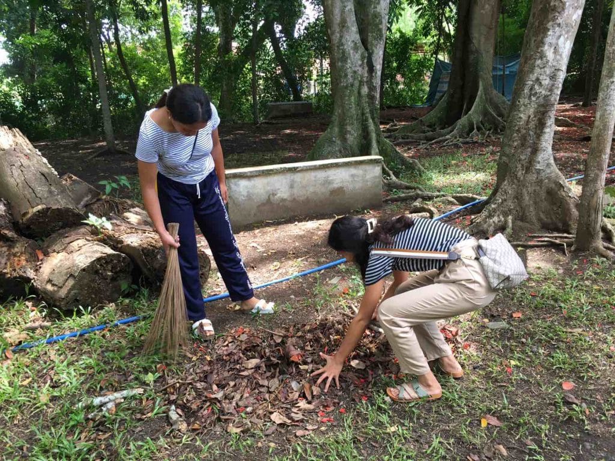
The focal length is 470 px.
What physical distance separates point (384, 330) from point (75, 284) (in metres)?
2.27

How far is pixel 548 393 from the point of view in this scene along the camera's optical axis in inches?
96.7

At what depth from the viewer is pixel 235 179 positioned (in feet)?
16.9

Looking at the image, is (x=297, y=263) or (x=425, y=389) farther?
(x=297, y=263)

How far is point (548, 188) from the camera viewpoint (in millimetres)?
4125

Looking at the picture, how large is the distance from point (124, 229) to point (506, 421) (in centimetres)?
311

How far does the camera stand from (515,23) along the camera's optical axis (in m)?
19.9

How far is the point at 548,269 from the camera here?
3688 mm

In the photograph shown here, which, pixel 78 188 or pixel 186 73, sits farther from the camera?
pixel 186 73

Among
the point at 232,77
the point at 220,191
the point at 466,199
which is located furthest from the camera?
the point at 232,77

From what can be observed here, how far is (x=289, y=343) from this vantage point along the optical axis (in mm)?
2893

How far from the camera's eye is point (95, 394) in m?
2.66

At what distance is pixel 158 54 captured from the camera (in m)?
22.8

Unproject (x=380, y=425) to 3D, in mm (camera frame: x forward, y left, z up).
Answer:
(2342, -365, -975)

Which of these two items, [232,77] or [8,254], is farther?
[232,77]

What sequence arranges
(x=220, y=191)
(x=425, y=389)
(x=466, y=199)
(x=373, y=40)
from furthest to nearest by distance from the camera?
(x=373, y=40), (x=466, y=199), (x=220, y=191), (x=425, y=389)

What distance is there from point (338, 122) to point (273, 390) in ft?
15.1

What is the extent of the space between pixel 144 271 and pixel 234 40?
44.2ft

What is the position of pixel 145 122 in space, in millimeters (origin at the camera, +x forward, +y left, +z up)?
(2543, 879, 585)

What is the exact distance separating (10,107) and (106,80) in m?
2.68

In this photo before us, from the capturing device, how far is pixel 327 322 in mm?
3105

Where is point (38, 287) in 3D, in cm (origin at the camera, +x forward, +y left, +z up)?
(347, 199, -42)

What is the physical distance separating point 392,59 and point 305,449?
1733 centimetres
